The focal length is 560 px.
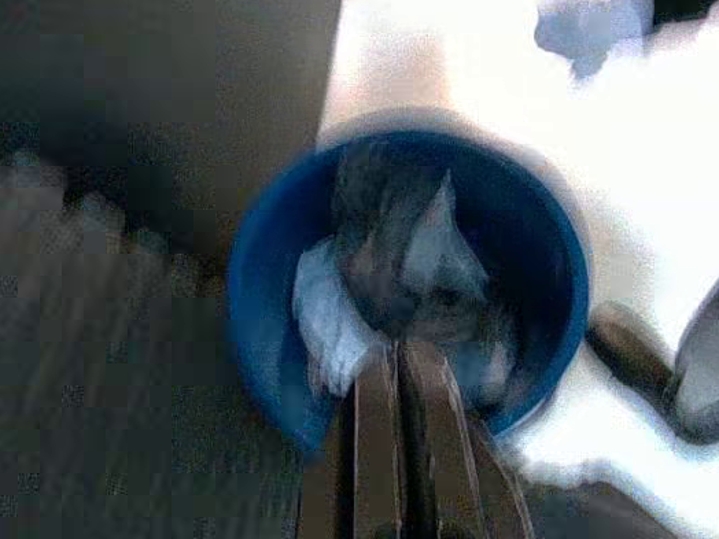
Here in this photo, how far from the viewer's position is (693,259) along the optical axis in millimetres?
632

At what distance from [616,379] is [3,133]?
587 millimetres

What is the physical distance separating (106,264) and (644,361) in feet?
1.746

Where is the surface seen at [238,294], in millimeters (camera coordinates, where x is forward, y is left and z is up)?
(444, 96, -19)

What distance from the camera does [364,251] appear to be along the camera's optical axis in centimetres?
50.0

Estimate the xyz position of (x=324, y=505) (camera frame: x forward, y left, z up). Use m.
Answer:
(0.071, 0.004, -0.030)

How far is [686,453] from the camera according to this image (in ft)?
1.869

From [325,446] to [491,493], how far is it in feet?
0.080

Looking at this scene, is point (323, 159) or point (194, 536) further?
point (323, 159)

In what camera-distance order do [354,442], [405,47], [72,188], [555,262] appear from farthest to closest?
1. [405,47]
2. [555,262]
3. [72,188]
4. [354,442]

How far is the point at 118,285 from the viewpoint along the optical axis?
0.313 m

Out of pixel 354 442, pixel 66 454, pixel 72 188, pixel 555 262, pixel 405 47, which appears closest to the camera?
pixel 354 442

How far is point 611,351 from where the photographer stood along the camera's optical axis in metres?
0.607

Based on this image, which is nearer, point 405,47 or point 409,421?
point 409,421

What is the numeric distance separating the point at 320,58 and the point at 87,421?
62.8 cm

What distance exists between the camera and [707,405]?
56.8cm

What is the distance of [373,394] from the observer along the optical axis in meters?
0.089

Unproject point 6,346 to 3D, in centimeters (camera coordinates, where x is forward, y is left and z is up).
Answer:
(22.4, 14.2, -3.1)

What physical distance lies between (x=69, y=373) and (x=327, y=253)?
1.031 feet

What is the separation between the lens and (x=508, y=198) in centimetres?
48.2

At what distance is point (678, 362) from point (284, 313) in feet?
1.229

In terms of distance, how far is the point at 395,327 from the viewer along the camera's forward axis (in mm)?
495
